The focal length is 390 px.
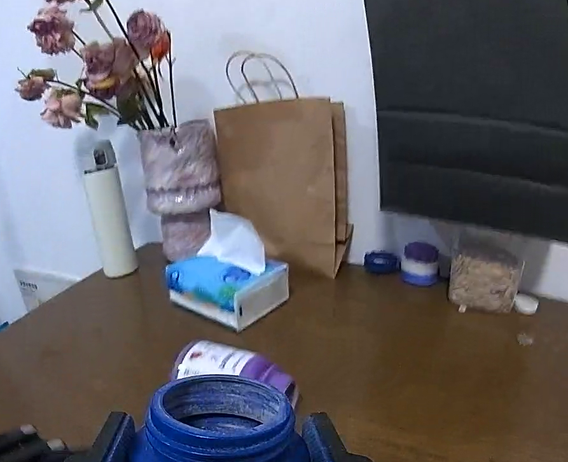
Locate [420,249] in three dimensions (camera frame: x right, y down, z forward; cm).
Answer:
(20.5, 2.1, 56.6)

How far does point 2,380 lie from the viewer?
13.91 inches

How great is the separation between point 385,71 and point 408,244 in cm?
26.4

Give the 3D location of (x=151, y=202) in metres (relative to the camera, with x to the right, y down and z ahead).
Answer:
(-0.219, -0.053, 0.629)

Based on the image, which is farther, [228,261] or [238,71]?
[238,71]

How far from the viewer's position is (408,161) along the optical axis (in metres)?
0.448

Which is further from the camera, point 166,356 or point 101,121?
point 101,121

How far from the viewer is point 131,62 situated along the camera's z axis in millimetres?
499

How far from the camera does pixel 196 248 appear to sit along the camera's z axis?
2.143 feet

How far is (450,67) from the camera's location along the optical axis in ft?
1.271

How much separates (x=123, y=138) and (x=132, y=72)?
283mm

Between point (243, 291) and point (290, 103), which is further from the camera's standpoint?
point (290, 103)

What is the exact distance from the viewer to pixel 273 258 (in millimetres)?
618

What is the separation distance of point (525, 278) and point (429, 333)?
0.232m

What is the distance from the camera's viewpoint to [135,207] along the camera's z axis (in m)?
0.817

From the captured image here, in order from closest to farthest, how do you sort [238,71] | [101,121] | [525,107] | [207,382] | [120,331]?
1. [207,382]
2. [525,107]
3. [120,331]
4. [238,71]
5. [101,121]

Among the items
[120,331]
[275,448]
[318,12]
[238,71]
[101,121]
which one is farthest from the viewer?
[101,121]

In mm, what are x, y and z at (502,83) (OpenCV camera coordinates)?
(240, -172, 360)

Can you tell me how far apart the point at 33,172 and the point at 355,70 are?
0.890m

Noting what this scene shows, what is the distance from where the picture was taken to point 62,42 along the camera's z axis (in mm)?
541

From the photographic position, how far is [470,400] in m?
0.322

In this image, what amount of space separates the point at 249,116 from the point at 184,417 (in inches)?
21.29

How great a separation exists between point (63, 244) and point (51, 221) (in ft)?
0.264
